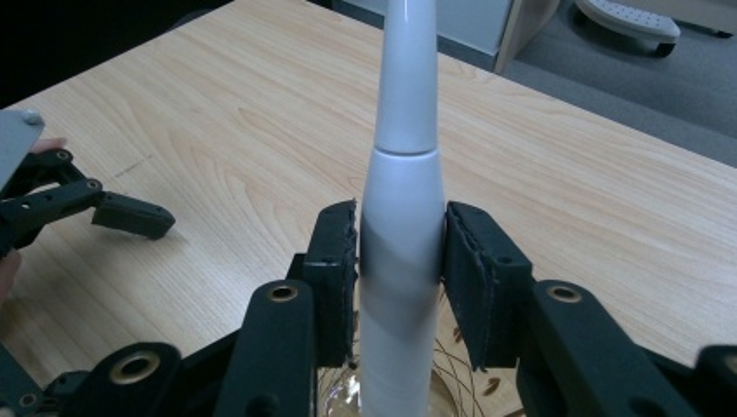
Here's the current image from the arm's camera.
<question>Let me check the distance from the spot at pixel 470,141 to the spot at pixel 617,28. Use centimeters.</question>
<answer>151.5cm</answer>
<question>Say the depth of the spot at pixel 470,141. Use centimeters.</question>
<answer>30.1cm</answer>
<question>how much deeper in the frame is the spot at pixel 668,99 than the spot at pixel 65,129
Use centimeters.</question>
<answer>94.9cm</answer>
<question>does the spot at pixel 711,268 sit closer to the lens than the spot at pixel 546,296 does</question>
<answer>no</answer>
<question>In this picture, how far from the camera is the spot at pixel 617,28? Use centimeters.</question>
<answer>139.4cm</answer>
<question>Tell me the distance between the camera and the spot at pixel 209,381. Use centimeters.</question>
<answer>6.5cm</answer>
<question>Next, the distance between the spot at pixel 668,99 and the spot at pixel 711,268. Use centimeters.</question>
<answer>135.8cm</answer>
